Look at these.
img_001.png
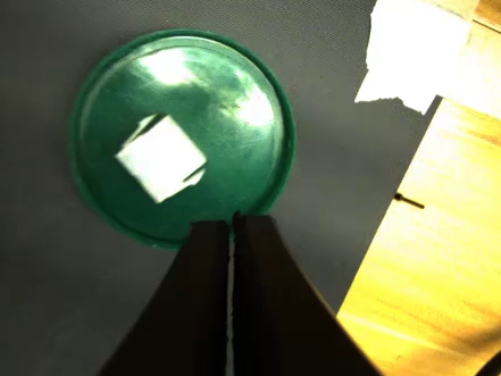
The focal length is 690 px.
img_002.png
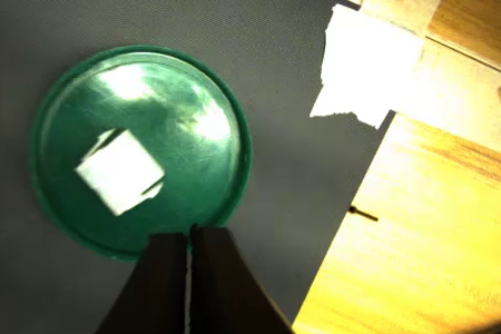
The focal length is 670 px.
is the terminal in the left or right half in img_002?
left
